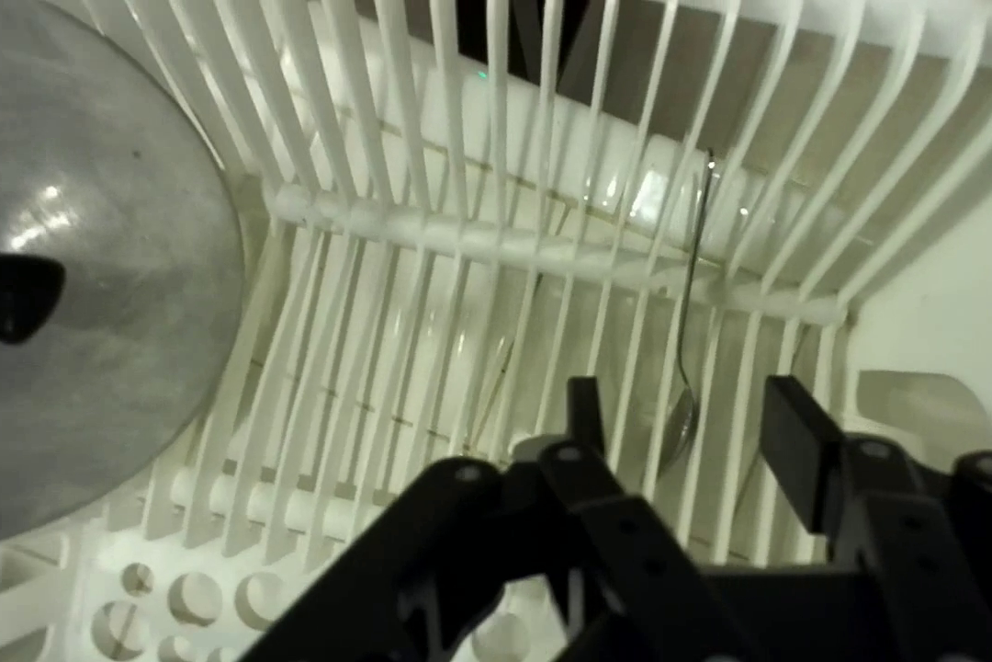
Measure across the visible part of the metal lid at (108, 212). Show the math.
True size ≈ 14.1 cm
Endpoints: (108, 41), (108, 491)
Apparent size = 491 − 41 = 450 px
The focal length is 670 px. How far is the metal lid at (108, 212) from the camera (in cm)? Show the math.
Depth = focal length × true size / apparent size = 670 × 14.1 / 450 = 21.0 cm
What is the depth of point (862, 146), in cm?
19.4
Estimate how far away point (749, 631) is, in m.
0.084
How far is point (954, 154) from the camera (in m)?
0.196
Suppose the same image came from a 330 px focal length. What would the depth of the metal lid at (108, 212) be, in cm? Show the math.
Depth = focal length × true size / apparent size = 330 × 14.1 / 450 = 10.3 cm
